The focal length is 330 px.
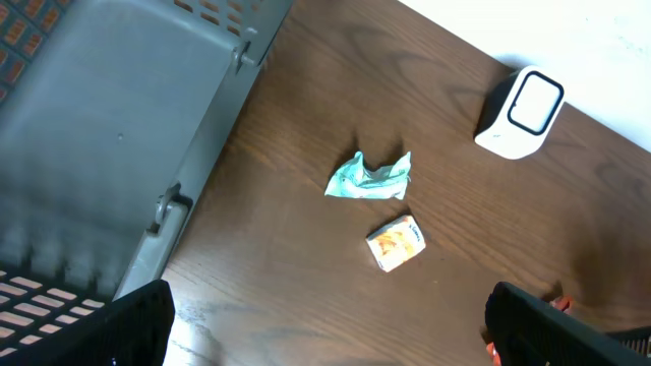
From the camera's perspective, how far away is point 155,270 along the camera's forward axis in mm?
257

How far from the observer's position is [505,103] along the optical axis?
509 mm

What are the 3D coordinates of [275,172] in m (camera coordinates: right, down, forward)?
(-0.076, -0.016, 0.483)

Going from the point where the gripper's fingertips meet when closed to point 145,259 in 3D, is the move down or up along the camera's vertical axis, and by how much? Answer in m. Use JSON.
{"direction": "down", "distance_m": 0.026}

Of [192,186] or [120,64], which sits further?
[120,64]

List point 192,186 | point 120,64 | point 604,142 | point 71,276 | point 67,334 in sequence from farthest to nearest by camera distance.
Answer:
1. point 604,142
2. point 120,64
3. point 71,276
4. point 192,186
5. point 67,334

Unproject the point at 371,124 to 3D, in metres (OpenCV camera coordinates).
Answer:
(0.071, -0.093, 0.528)

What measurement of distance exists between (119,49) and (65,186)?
0.650ft

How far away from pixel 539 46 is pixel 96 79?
674 mm

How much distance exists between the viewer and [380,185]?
1.606 ft

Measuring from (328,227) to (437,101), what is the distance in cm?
28.7

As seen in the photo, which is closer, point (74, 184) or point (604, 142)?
point (74, 184)

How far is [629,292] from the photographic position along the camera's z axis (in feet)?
1.960

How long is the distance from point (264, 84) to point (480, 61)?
390mm

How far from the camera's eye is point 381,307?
49.2 cm

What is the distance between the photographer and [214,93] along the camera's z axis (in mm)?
474

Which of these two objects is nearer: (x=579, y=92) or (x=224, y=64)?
(x=224, y=64)

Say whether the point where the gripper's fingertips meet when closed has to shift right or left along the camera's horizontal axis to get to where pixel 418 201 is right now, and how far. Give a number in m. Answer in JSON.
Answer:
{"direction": "right", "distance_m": 0.147}

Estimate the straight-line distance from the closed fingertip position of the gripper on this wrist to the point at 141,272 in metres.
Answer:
0.218

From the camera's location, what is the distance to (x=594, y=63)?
0.526 m

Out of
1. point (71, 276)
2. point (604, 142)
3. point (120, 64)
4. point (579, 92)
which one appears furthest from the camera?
point (604, 142)

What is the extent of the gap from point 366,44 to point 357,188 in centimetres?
24.7

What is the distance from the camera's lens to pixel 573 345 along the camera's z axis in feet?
0.208

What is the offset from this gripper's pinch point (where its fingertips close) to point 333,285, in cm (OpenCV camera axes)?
(1.0, 11.5, 38.5)

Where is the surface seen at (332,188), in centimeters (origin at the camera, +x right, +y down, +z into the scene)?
(0.7, 0.8, 49.2)

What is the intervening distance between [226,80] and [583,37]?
532 millimetres

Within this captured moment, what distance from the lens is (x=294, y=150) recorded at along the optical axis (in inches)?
19.44
